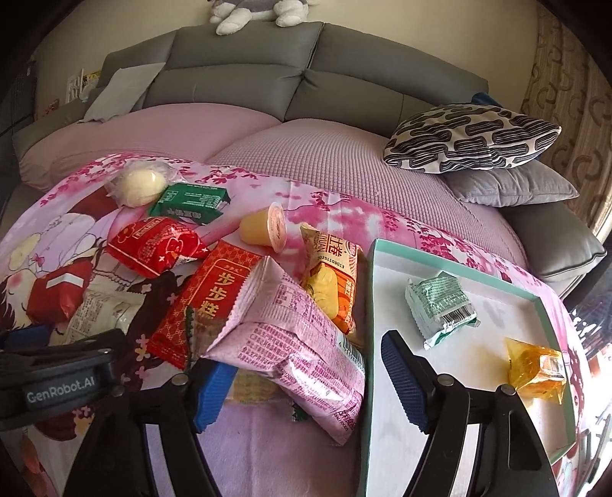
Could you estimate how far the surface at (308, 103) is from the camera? About 0.721m.
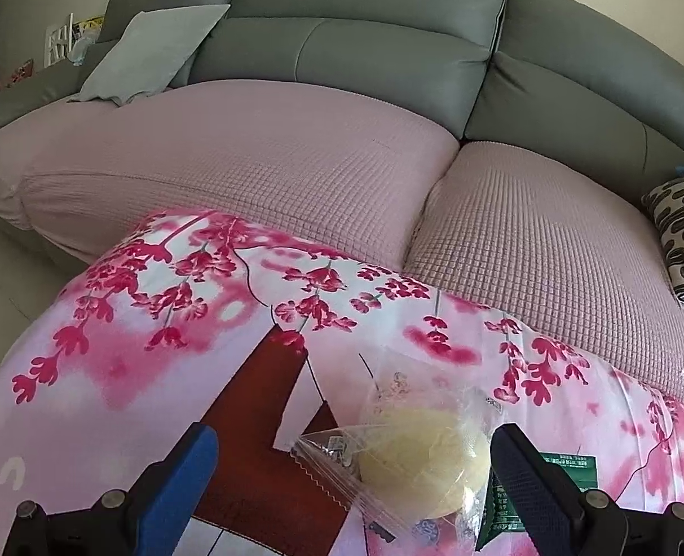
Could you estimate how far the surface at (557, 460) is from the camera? About 0.134m.
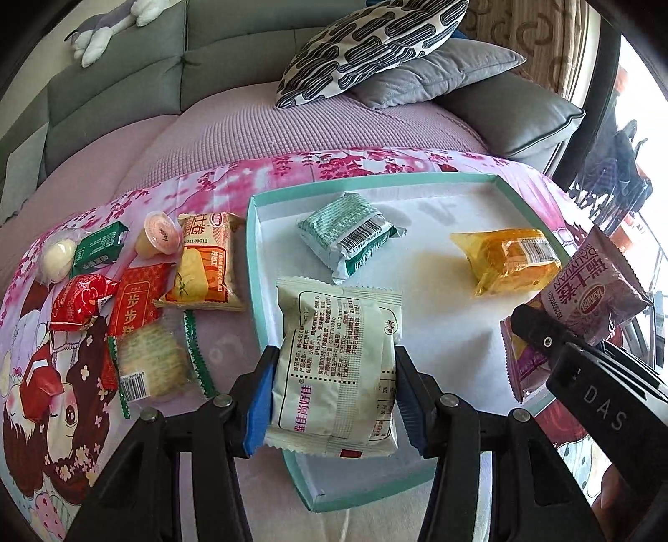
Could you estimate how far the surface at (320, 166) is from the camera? About 0.279m.
